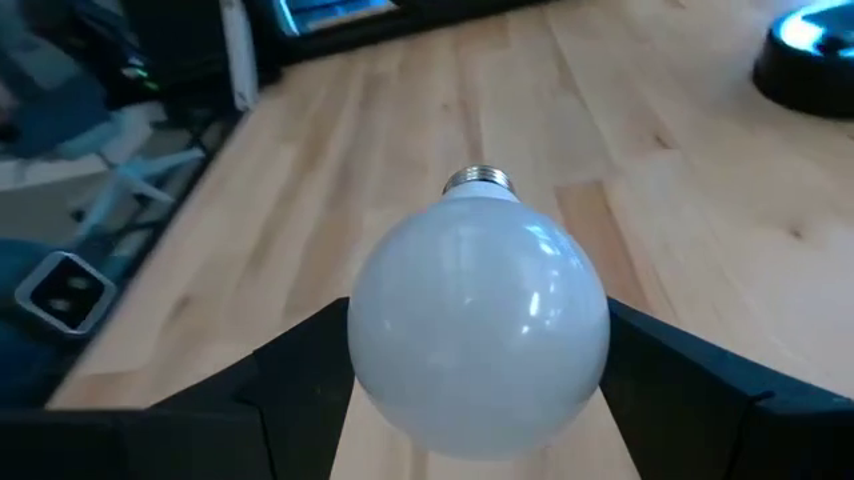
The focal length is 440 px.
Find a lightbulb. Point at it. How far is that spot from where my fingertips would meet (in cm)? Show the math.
Where the fingertips would meet: pixel (476, 317), depth ≈ 10.9 cm
Lightbulb: pixel (478, 320), depth ≈ 8.0 cm
Forward = object depth − fingertip depth = 8.0 − 10.9 = -2.9 cm
Right of the fingertips ≈ -0.2 cm
Down from the fingertips ≈ -0.4 cm
Distance = √(forward² + right² + down²) = √((-2.9)² + (-0.2)² + (-0.4)²) = 2.9 cm
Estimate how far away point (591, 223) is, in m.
0.26
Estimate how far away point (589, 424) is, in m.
0.18
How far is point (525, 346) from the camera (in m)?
0.08
